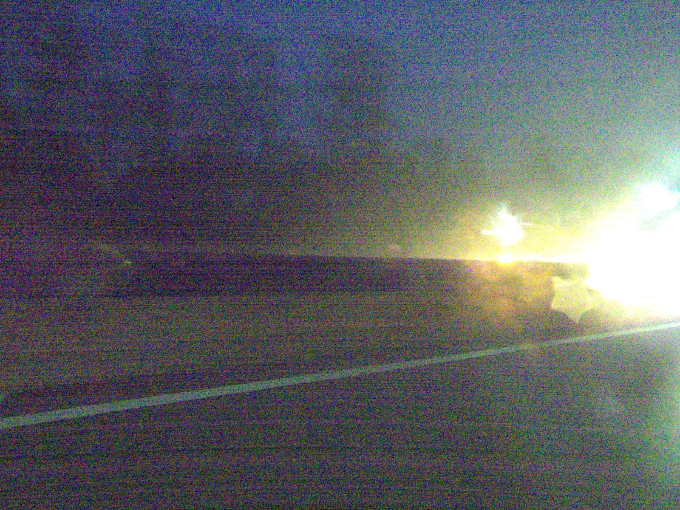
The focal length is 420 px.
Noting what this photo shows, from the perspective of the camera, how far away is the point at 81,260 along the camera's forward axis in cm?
663

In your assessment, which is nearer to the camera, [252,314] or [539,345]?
[252,314]

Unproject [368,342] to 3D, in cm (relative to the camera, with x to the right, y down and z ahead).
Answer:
(47, 143, 711)

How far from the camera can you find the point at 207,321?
19.2ft

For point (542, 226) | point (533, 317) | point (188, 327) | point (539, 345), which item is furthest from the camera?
point (542, 226)

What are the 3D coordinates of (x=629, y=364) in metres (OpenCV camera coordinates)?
(4.29, 1.56, 6.31)

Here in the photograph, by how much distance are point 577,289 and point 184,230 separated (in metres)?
38.9

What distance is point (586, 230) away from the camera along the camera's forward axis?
42186 mm

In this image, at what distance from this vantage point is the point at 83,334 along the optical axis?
197 inches

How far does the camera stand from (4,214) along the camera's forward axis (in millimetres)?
37435

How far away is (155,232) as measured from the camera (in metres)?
38.8

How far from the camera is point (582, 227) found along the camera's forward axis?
137 ft

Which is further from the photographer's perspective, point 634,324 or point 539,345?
point 634,324

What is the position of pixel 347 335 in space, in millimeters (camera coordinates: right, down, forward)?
(125, 1288, 6985)

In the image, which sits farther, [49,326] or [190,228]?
[190,228]

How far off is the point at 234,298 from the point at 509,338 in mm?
5041

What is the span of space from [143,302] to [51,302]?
39.4 inches

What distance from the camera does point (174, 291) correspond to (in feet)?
19.3

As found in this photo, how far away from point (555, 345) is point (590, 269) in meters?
8.10

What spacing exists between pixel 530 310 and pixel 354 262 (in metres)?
4.22

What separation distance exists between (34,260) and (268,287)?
3.54 m

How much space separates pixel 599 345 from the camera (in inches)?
307

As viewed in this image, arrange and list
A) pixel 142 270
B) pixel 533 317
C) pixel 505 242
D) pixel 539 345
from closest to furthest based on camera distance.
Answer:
pixel 142 270 → pixel 539 345 → pixel 533 317 → pixel 505 242
